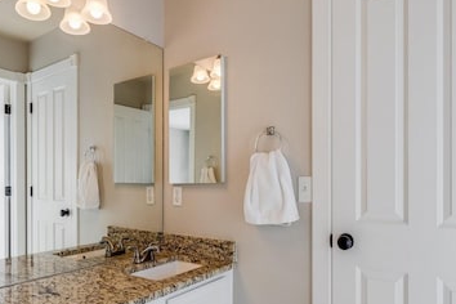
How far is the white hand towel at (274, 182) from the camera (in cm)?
152.7
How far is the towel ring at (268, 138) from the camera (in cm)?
162.4
